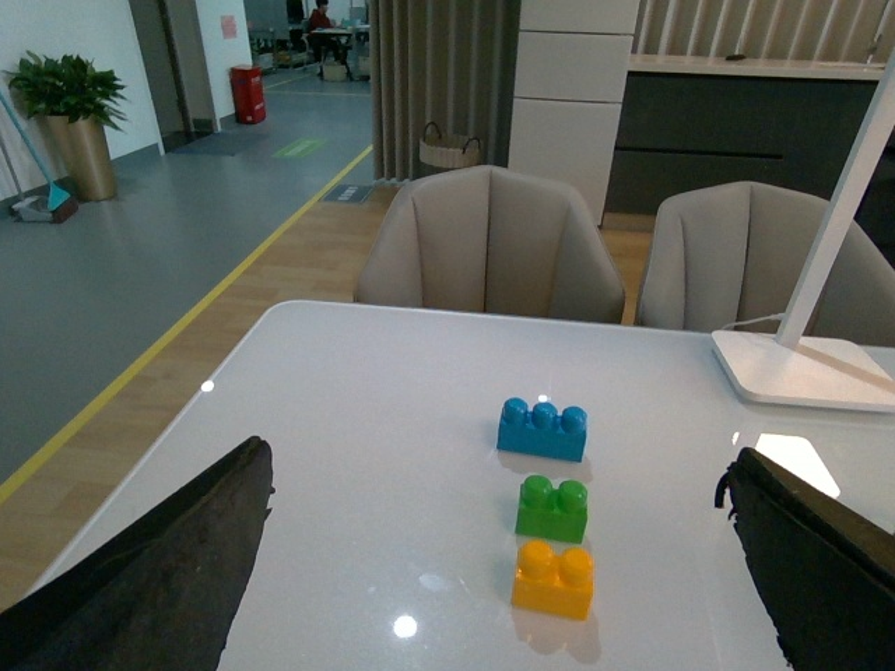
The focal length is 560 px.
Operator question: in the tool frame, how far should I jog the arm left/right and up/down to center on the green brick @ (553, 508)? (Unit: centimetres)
To line the gripper up with the green brick @ (553, 508) in its own frame, it should move 8.7 cm to the right and 31.0 cm down.

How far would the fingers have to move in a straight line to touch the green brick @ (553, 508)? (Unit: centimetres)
The green brick @ (553, 508) is 42.8 cm away.

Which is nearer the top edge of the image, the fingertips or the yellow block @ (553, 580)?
The fingertips are closer to the top edge than the yellow block @ (553, 580).

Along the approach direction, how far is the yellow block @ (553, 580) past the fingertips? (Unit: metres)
0.208 m in the pointing direction.

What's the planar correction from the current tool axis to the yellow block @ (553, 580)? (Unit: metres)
The gripper should go 0.075 m to the right and 0.311 m down.

